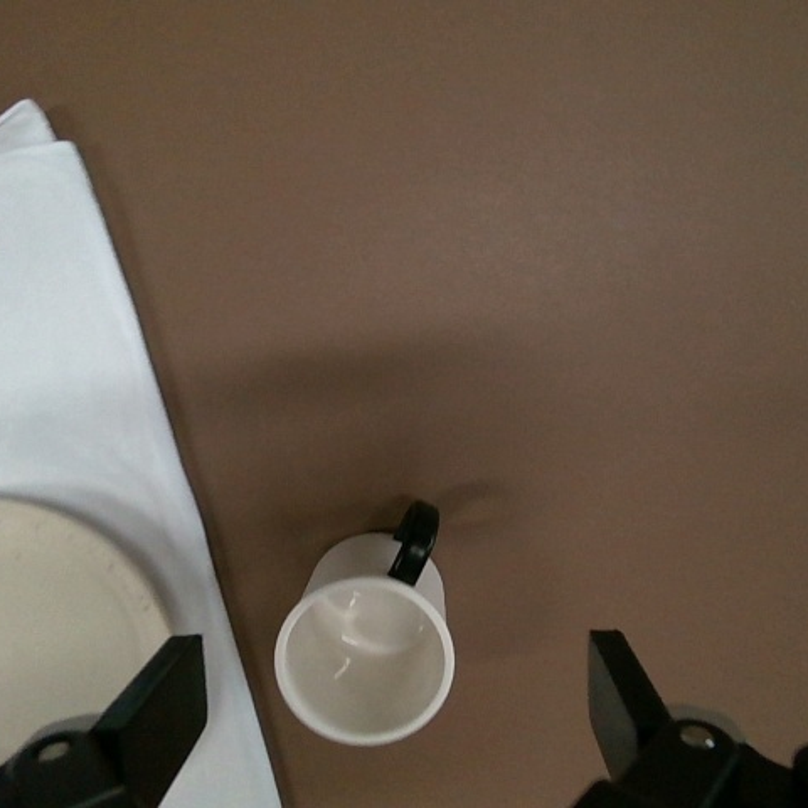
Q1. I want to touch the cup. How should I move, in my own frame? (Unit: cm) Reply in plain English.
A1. The TCP reaches the cup after a tool-frame translation of 3.7 centimeters left, 12.8 centimeters down and 24.9 centimeters forward.

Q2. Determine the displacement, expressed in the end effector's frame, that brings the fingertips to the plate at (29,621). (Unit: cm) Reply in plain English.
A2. In the end effector's own frame, reaching the plate at (29,621) takes a move of 25.1 centimeters left, 10.7 centimeters down and 24.3 centimeters forward.

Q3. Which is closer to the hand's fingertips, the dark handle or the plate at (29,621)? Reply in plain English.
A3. Of the dark handle and the plate, the one with less distance to the fingertips is the dark handle.

